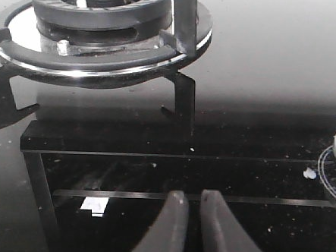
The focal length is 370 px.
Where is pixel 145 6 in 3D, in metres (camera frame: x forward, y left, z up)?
(0.286, 0.017, 0.092)

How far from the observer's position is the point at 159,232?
8.8 centimetres

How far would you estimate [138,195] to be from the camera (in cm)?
17.7

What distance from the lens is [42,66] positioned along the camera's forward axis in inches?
10.63

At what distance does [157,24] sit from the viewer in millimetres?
298

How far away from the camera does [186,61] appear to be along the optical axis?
28.1 centimetres

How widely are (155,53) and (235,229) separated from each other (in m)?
0.20

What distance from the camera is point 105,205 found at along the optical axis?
0.570 ft

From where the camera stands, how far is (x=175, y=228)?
8.9cm

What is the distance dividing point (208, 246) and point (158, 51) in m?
0.20

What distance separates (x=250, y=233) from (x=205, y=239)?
70 millimetres

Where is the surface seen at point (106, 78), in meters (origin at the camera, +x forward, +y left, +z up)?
(0.263, 0.043, 0.033)

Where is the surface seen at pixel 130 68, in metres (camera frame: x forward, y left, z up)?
(0.265, 0.026, 0.040)

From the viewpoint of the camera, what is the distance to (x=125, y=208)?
0.561ft

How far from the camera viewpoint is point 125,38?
0.953ft
